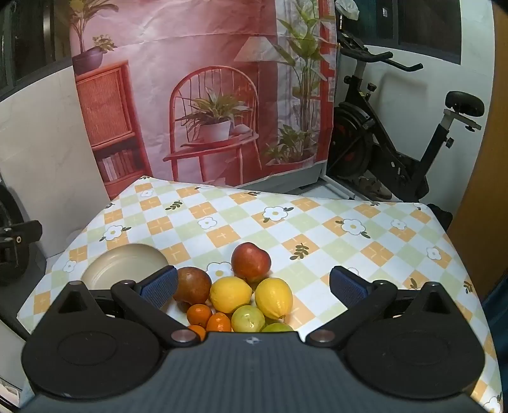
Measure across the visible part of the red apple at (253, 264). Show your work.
True span ≈ 6.5 cm
Opposite edges: (232, 253), (268, 272)
Apparent span = sqrt((268 - 232)^2 + (272 - 253)^2) = 41 px
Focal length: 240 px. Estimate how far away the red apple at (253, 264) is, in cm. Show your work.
Depth = focal length * true span / apparent span = 240 * 6.5 / 41 = 38.0 cm
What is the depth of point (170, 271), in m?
0.115
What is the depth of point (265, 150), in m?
1.166
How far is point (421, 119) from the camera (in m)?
1.063
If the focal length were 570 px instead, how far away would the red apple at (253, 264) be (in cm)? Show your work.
Depth = focal length * true span / apparent span = 570 * 6.5 / 41 = 90.4 cm
